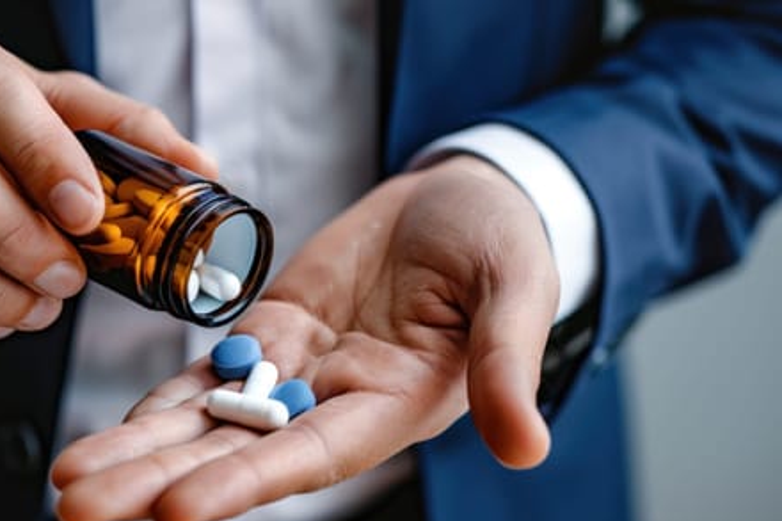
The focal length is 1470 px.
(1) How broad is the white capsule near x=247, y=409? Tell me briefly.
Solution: Around 8 millimetres across.
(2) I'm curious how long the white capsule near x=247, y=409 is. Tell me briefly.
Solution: About 22 millimetres.
